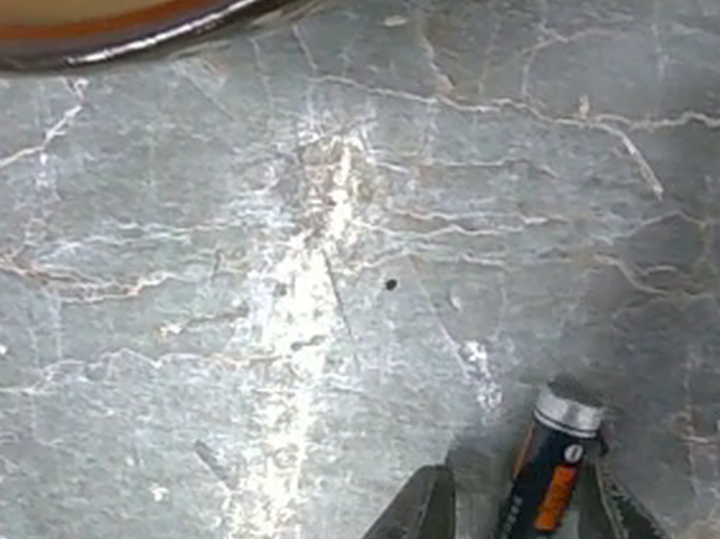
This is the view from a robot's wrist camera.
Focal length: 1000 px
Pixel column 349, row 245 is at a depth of 0.15 m.
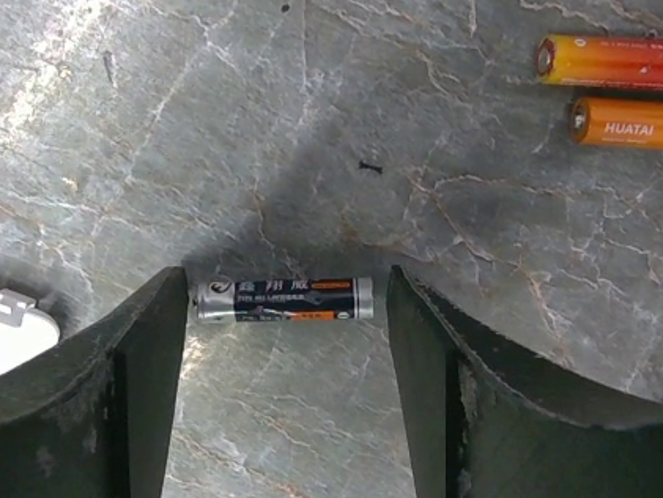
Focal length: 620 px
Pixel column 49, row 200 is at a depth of 0.15 m.
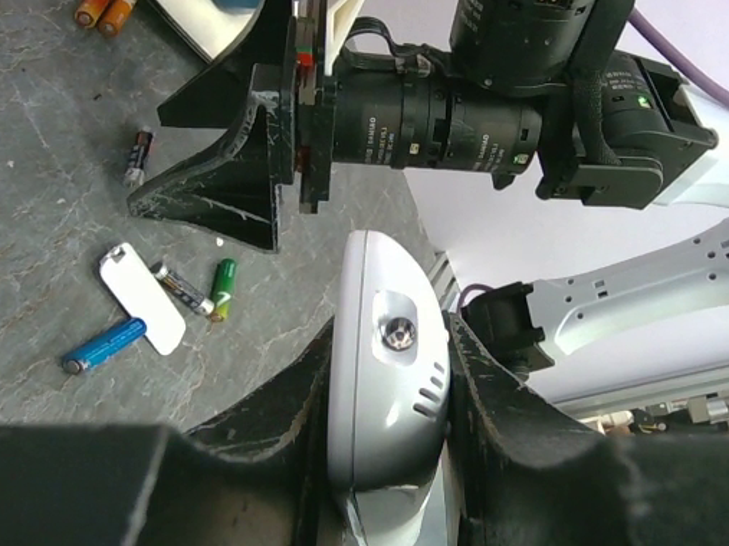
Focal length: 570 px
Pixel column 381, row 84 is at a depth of 0.26 m.
